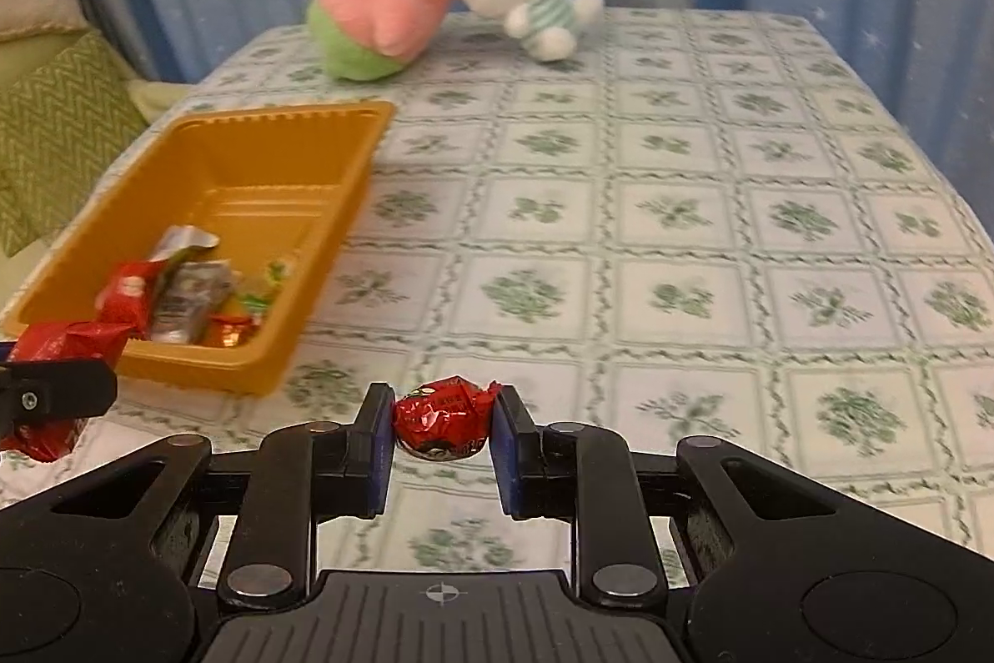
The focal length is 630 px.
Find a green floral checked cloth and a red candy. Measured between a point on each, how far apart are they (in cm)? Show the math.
Green floral checked cloth: at (681, 228), depth ≈ 41.2 cm
Red candy: at (440, 421), depth ≈ 13.1 cm
Difference across the image ≈ 17.6 cm
Depth difference = 41.2 - 13.1 = 28.1 cm
Distance = √(difference across the image² + depth difference²) = √(17.6² + 28.1²) = 33.2 cm
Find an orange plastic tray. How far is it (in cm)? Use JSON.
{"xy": [278, 183], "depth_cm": 52.7}
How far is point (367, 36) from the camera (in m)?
0.602
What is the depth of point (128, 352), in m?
0.306
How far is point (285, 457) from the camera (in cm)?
8.4
